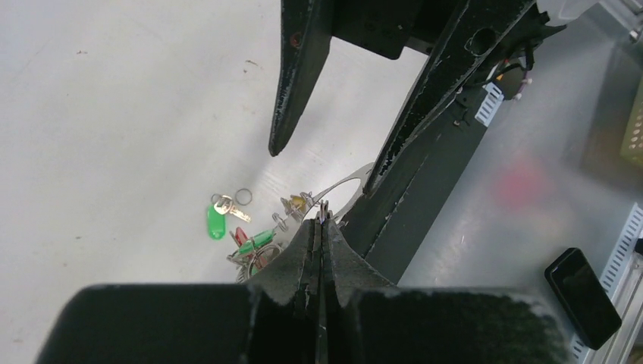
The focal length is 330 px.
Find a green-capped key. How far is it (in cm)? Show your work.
Pixel: (216, 221)
Endpoints: (216, 211), (216, 240)
Size in the image = 240 − 211 = 29 px
True size ≈ 3.7 cm
Distance from the camera = focal length × true size / size in the image = 330 × 3.7 / 29 = 42.1 cm
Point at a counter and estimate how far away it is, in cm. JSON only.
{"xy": [113, 114], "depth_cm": 42.5}
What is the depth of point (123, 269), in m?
0.416
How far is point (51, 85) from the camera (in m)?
0.411
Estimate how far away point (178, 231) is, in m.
0.433
